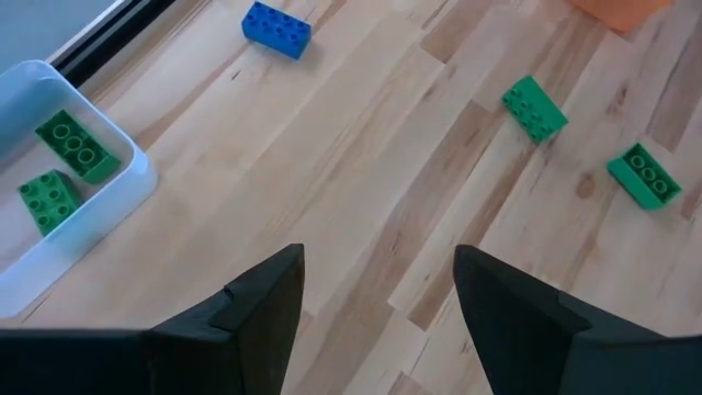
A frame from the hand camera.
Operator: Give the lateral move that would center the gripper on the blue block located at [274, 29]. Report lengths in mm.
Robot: left: 91
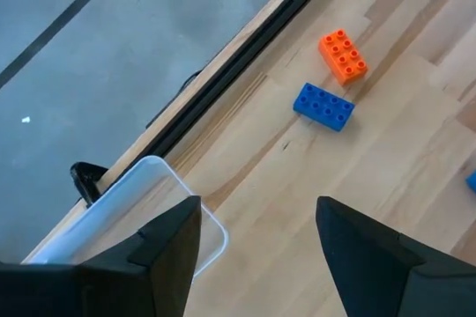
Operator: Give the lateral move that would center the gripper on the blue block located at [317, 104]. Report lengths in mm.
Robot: right: 83
